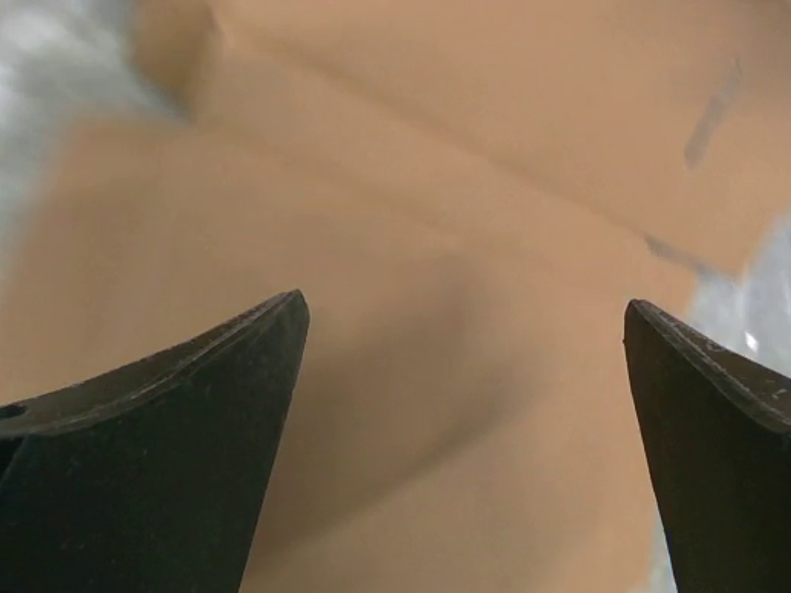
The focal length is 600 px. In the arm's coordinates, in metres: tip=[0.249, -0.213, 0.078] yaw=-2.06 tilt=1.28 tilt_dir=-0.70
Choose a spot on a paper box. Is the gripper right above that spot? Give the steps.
Paper box: at (462, 460)
Spot straight below the gripper: (357, 343)
Offset right in the image ~ 0.043 m
Offset up in the image ~ -0.037 m
Image right, in the arm's axes = (cos(yaw), sin(yaw)) = (cos(-2.06), sin(-2.06)) = (-0.470, -0.883)
Image up, in the arm's axes = (-sin(yaw), cos(yaw)) = (0.883, -0.470)
Move = offset right * image right + offset up * image up = 0.043 * (-0.470, -0.883) + (-0.037) * (0.883, -0.470) = (-0.053, -0.021) m
Goal = tip + move = (0.249, -0.213) + (-0.053, -0.021) = (0.196, -0.234) m
Length of the move = sqrt((-0.053)**2 + (-0.021)**2) = 0.057 m
Lined up (within 0.02 m)? 0.057 >= 0.02, so no
